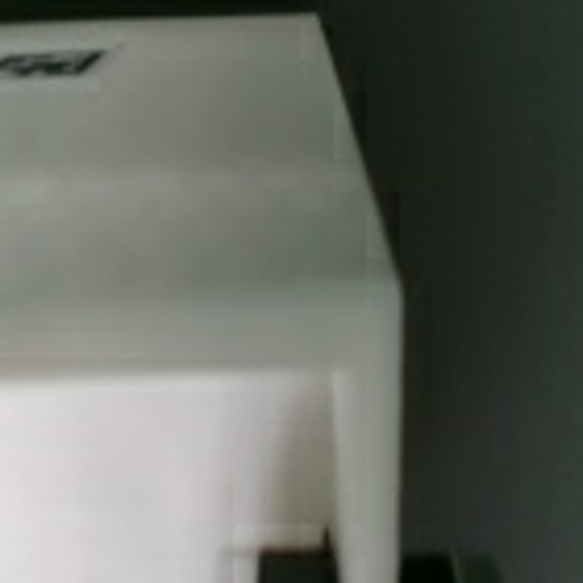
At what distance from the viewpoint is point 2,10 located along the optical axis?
17.3 cm

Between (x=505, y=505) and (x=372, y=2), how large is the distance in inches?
3.77

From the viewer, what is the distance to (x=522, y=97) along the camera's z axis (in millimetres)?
180

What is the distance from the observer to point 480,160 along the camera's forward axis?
7.20 inches

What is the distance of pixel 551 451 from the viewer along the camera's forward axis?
0.653 feet

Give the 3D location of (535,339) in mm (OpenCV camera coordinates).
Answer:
(72, 8, 192)

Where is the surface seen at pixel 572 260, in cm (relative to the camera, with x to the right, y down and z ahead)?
(8.1, -0.5, 18.8)

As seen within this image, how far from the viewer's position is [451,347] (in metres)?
0.192

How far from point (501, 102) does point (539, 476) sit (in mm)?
67

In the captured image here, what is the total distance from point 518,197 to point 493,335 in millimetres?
24

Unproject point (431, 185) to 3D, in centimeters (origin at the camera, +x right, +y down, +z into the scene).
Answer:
(3.9, -1.7, 18.4)

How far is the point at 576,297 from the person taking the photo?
19.0cm

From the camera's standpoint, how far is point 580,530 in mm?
204

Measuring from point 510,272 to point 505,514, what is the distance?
4.4cm

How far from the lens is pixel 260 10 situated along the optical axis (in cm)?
17.4

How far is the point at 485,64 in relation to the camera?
0.585 feet

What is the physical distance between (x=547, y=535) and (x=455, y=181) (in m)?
0.071
